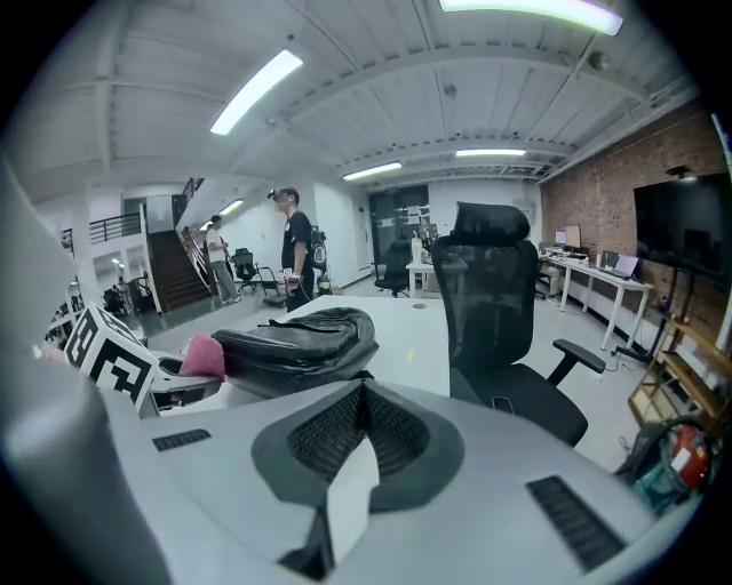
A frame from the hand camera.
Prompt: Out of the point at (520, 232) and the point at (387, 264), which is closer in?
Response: The point at (520, 232).

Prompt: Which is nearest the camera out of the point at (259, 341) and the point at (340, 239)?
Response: The point at (259, 341).

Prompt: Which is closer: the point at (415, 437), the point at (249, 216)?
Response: The point at (415, 437).

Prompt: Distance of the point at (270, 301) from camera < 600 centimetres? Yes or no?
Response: Yes.

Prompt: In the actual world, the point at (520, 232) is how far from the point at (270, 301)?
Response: Around 374 centimetres.

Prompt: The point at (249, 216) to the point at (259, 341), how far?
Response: Around 500 centimetres.

